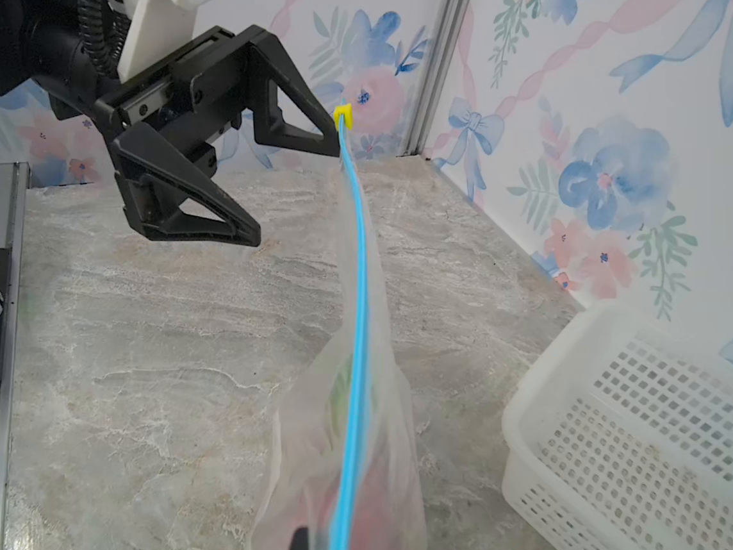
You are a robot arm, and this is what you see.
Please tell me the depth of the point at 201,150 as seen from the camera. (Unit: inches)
Approx. 10.8 inches
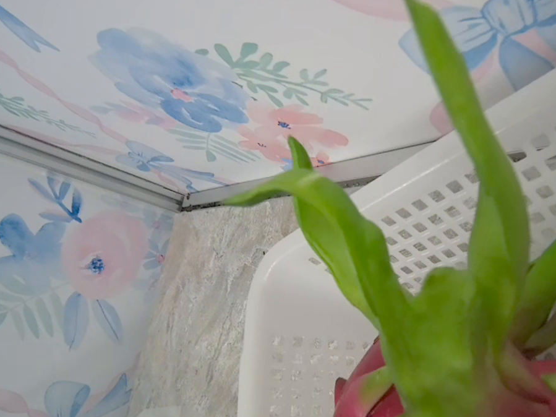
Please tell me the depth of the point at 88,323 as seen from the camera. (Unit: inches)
Approx. 29.9 inches
